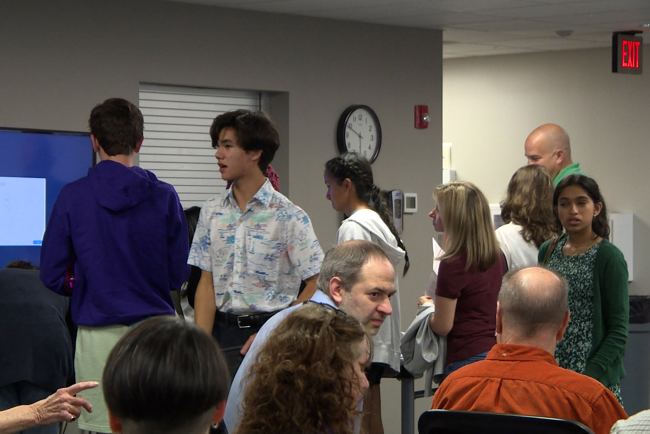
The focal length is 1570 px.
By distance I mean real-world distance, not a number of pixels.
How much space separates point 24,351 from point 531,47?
936cm

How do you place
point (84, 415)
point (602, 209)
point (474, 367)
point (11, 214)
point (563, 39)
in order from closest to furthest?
point (474, 367) → point (84, 415) → point (602, 209) → point (11, 214) → point (563, 39)

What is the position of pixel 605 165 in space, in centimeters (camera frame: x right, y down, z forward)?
(279, -51, 1555)

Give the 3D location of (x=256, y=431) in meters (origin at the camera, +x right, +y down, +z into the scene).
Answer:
(-0.13, 0.41, 3.03)

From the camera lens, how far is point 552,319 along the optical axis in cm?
473

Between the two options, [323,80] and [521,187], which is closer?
[521,187]

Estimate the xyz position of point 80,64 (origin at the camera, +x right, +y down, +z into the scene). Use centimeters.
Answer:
(-158, -99, 1016)

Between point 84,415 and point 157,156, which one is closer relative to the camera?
point 84,415

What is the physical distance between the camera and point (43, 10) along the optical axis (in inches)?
388

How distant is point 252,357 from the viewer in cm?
417

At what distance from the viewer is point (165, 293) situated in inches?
237

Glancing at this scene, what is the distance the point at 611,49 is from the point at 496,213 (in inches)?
84.5

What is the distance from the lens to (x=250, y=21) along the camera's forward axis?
453 inches

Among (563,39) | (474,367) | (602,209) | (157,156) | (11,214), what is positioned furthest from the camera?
(563,39)

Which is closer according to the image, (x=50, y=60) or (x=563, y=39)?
(x=50, y=60)

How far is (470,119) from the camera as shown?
1725cm

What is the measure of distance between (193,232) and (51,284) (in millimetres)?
2541

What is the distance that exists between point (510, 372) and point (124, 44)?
6.46 m

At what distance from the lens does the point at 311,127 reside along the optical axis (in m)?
12.1

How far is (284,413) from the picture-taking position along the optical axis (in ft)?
9.95

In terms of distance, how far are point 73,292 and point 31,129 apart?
3.80 m

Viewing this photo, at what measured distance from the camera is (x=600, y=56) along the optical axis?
15.6 metres

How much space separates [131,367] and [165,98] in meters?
8.76
